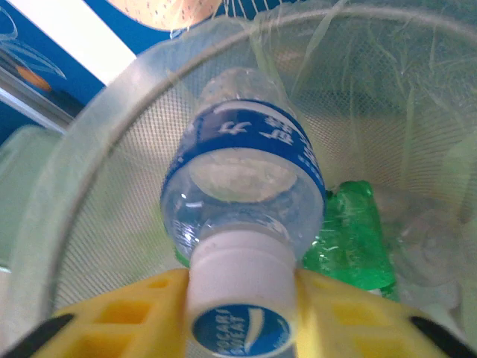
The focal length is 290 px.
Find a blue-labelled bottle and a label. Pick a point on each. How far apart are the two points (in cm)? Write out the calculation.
Blue-labelled bottle: at (242, 197), depth ~ 9.2 cm
Label: at (231, 330), depth ~ 7.5 cm
Gap across the image ~ 3.3 cm
Depth gap = 9.2 - 7.5 = 1.7 cm
Straight-line distance = sqrt(gap across the image**2 + depth gap**2) = sqrt(3.3**2 + 1.7**2) = 3.7 cm
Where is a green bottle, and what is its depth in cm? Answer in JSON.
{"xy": [346, 253], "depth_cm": 18.3}
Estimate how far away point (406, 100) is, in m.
0.17
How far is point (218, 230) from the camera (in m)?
0.09
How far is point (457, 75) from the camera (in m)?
0.13
